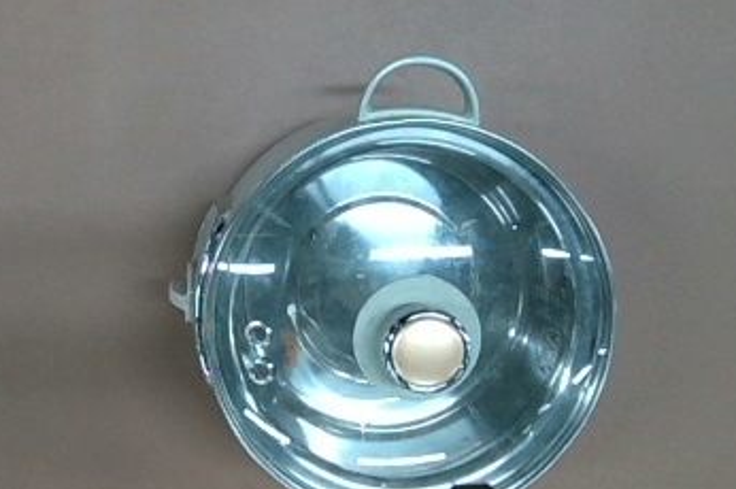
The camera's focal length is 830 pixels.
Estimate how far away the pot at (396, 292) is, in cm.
50.0
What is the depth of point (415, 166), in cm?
56.7
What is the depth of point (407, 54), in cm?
59.7
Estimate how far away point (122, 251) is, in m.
0.61
